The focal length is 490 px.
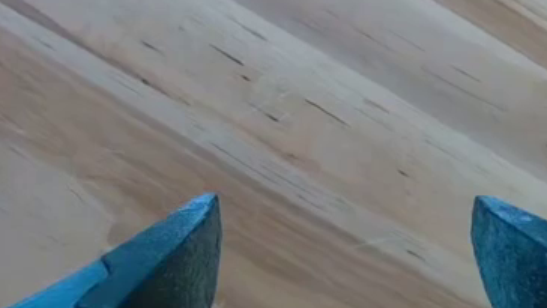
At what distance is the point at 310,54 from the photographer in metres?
0.197

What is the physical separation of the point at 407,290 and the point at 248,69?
0.110 m

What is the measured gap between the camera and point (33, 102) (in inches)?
7.51

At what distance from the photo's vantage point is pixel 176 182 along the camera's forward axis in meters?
0.193

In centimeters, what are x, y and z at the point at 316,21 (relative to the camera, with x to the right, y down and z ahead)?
(1.8, -5.4, 19.7)

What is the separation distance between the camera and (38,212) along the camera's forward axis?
190mm

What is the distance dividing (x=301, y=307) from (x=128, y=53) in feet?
0.395

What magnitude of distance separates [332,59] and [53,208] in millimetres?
122

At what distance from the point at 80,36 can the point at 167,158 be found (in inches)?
2.29

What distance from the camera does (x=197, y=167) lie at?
0.635ft

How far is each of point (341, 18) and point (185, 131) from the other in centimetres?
7.8

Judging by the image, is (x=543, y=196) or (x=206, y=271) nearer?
(x=206, y=271)

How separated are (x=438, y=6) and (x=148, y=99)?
126 millimetres

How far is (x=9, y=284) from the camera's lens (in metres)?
0.189

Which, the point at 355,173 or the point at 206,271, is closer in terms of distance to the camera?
the point at 206,271

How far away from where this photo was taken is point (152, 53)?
0.635 ft

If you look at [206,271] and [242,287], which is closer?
[206,271]

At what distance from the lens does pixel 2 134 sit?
19.0 centimetres

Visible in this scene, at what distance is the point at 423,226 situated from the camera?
198mm

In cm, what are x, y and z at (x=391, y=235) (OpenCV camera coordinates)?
(4.8, 3.3, 19.7)

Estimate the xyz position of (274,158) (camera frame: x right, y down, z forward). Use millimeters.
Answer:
(1, 2, 195)
